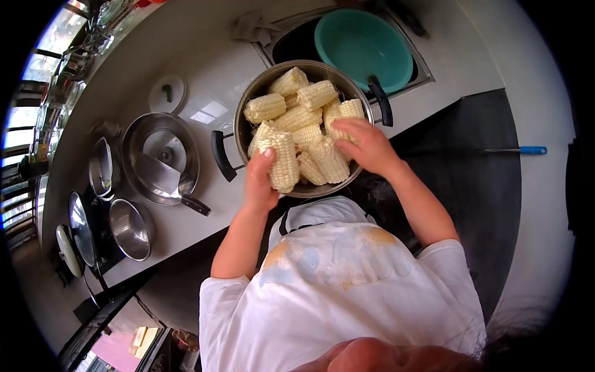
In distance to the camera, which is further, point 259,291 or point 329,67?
point 329,67

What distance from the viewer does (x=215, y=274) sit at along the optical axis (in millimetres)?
334

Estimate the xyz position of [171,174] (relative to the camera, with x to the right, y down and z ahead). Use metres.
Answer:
(-0.354, -0.034, 0.481)

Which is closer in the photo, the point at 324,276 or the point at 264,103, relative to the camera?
the point at 324,276

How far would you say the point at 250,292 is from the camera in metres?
0.264

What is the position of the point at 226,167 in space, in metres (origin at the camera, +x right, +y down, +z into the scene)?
(-0.130, -0.038, 0.369)

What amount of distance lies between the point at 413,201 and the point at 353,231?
0.410 ft

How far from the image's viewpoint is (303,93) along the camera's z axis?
1.176 feet

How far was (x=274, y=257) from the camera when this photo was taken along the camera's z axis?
28.9cm

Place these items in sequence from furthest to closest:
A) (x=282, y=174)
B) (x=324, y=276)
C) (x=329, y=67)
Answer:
1. (x=329, y=67)
2. (x=282, y=174)
3. (x=324, y=276)

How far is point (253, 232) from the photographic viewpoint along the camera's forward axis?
326 mm

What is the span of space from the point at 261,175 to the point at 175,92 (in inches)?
18.95

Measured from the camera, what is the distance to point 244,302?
24.7cm

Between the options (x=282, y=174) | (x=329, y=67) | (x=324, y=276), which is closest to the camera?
(x=324, y=276)

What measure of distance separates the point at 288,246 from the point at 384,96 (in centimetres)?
36.5

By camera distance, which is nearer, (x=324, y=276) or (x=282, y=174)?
(x=324, y=276)

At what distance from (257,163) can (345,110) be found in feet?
0.770

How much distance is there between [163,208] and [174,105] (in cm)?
34.1

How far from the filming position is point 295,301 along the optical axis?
0.209 meters

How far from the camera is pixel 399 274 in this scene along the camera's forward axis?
0.202 metres

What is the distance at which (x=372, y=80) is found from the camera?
629mm

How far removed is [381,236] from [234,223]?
248 millimetres

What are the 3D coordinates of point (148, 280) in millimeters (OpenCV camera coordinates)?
(-1729, 1146, 1607)
